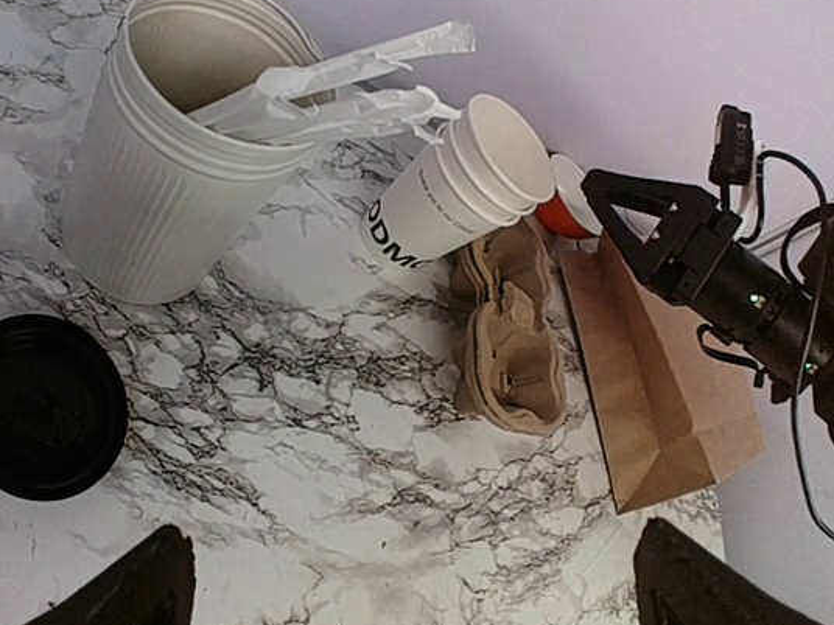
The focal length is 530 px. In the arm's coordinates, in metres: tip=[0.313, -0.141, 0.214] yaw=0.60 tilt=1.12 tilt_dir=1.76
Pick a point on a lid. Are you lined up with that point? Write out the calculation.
Lid: pixel (36, 392)
Where the gripper would land if lowered vertically: (160, 548)
Offset right in the image ≈ -0.080 m
Offset up in the image ≈ 0.064 m
Image right, in the arm's axes = (cos(yaw), sin(yaw)) = (cos(0.60), sin(0.60)) = (0.825, 0.565)
Image up, in the arm's axes = (-sin(yaw), cos(yaw)) = (-0.565, 0.825)
Move = offset right × image right + offset up × image up = -0.080 × (0.825, 0.565) + 0.064 × (-0.565, 0.825) = (-0.102, 0.008) m
Target = tip + move = (0.313, -0.141) + (-0.102, 0.008) = (0.211, -0.133) m
Length of the move = √((-0.102)² + 0.008²) = 0.102 m
Lined up (within 0.02 m)? 0.102 ≥ 0.02, so no
